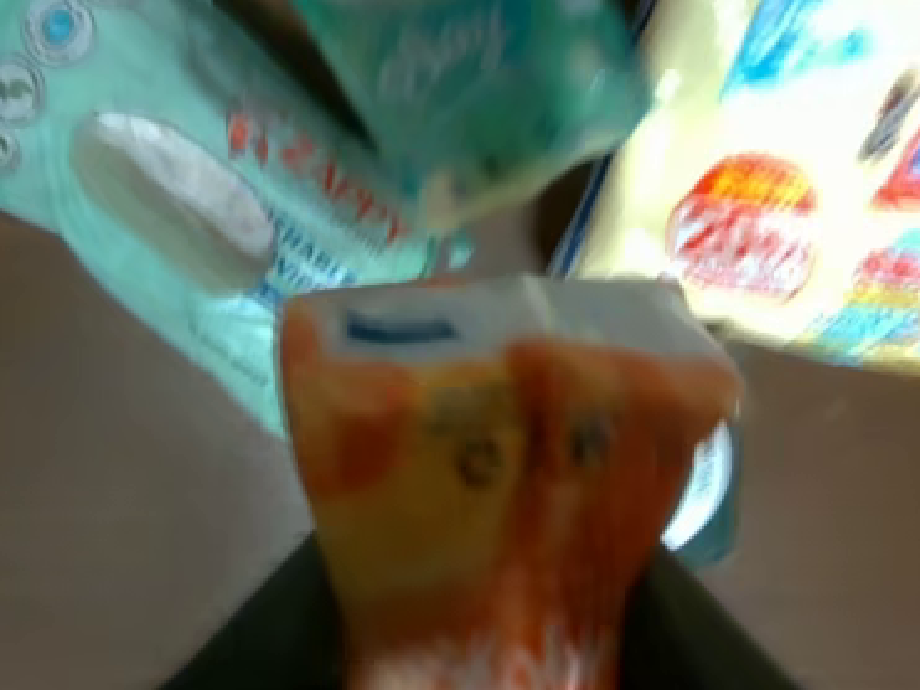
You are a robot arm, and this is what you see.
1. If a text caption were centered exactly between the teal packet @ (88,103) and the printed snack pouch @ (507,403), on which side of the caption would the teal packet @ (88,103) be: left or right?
left
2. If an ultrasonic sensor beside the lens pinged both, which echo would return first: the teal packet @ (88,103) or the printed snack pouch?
the printed snack pouch
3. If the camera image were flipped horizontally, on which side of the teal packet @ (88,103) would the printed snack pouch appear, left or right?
left
